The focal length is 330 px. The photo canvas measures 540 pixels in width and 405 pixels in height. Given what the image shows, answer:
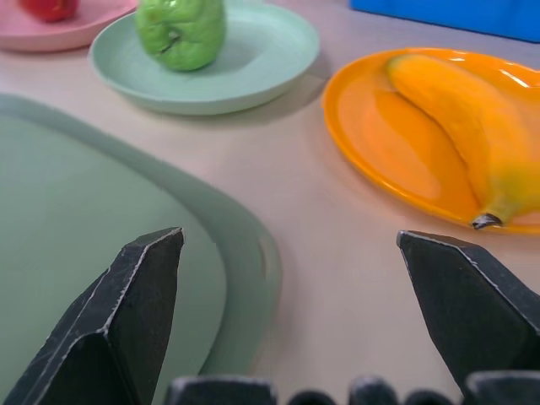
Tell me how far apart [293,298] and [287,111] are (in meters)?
0.153

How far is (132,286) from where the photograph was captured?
0.066 meters

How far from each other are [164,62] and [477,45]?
1.068 feet

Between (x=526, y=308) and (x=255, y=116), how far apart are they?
8.47 inches

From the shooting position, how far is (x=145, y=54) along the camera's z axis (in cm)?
29.6

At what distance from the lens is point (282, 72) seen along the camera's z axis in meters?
0.279

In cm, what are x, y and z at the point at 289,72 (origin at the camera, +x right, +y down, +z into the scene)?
(2.0, -10.9, 27.6)

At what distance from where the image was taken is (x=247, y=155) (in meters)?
0.224

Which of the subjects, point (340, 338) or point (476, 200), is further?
point (476, 200)

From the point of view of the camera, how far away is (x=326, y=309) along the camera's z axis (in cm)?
15.0

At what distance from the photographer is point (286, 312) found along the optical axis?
0.483 feet

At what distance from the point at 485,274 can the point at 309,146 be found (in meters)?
0.173

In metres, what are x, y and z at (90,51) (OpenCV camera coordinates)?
(-0.138, -0.119, 0.259)

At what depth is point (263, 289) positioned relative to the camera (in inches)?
6.03

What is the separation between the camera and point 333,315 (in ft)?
0.485

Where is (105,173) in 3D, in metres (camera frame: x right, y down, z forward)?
(-0.098, -0.018, 0.203)

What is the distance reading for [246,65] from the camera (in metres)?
0.292

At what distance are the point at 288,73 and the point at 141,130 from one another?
0.414 ft

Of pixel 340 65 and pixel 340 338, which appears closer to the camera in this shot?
pixel 340 338

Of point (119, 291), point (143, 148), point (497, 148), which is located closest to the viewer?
point (119, 291)

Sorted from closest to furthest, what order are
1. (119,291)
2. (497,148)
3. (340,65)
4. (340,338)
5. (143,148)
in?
(119,291)
(340,338)
(497,148)
(143,148)
(340,65)

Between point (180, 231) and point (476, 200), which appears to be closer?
point (180, 231)
